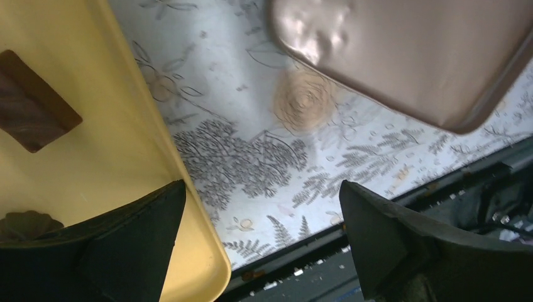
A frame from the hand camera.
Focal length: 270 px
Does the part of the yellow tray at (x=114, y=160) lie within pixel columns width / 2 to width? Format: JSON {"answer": "no"}
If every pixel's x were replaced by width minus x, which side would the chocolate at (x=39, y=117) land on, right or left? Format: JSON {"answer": "right"}
